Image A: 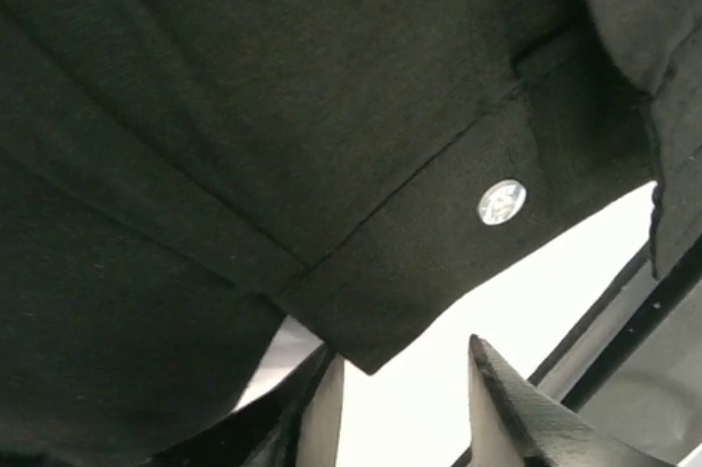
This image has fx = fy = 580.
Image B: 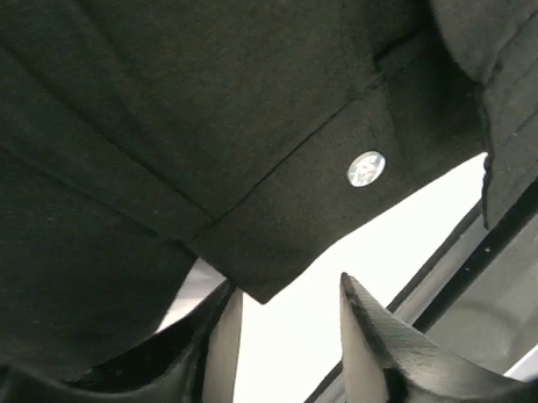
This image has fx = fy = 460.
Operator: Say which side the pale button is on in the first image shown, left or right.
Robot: right
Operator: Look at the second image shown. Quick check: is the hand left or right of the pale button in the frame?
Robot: left
